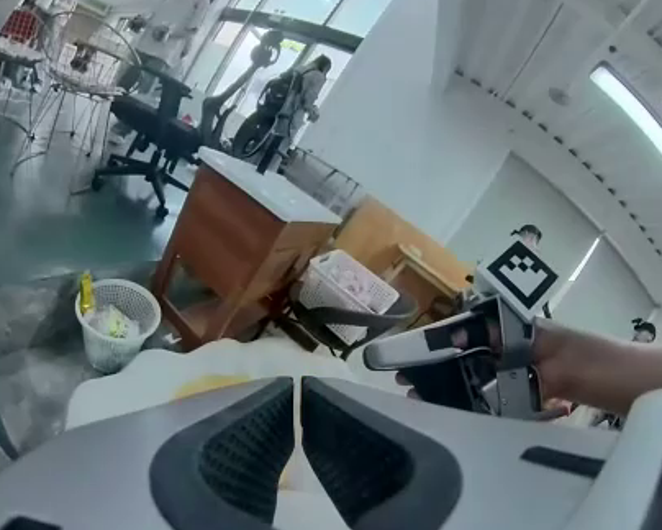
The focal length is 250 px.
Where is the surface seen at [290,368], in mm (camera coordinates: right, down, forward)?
(-140, 376, 859)

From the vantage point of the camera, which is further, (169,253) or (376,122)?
(376,122)

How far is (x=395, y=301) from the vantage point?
1102 mm

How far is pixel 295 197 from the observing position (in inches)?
41.03

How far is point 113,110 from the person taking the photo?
82.6 cm

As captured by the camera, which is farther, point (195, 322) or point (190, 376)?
point (195, 322)

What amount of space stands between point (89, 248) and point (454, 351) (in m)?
1.105

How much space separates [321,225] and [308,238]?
0.080 meters

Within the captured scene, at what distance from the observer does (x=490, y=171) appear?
3159 millimetres

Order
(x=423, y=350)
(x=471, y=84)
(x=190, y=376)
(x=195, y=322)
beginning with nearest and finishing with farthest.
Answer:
(x=423, y=350) < (x=190, y=376) < (x=195, y=322) < (x=471, y=84)

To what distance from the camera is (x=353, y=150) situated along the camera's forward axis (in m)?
3.487

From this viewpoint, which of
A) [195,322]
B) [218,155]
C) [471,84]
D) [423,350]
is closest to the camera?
[423,350]

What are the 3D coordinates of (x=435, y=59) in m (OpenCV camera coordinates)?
(1.397, -2.578, 2.537)

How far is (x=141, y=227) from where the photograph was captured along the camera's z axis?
0.973m

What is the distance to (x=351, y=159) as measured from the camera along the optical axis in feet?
11.511

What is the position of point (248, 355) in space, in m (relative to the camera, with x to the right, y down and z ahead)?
(-0.300, 0.337, 0.860)

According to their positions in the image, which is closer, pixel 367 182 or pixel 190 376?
pixel 190 376

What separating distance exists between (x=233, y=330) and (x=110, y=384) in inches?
25.19

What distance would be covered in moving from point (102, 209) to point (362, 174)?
3.226m

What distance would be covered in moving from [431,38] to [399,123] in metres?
1.624

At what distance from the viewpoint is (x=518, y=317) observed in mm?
178

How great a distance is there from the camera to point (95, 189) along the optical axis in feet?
3.077

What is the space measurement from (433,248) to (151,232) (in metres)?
3.195
